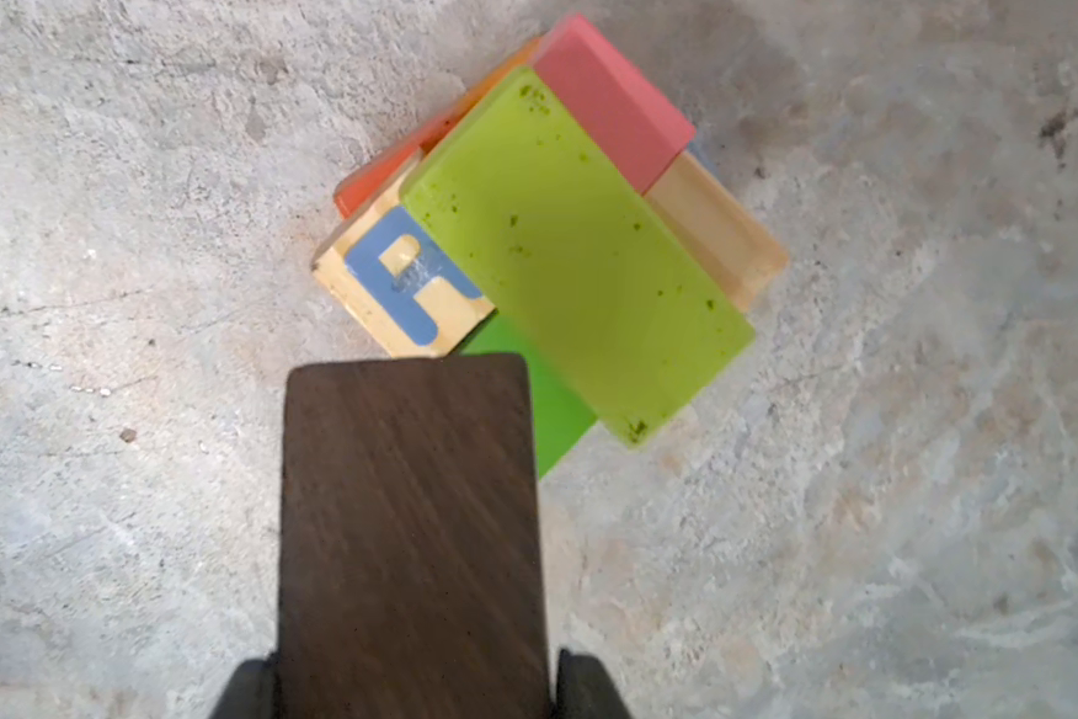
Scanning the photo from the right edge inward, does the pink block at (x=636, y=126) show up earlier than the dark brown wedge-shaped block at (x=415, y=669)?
yes

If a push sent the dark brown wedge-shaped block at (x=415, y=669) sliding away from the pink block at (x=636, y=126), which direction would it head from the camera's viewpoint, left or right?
left

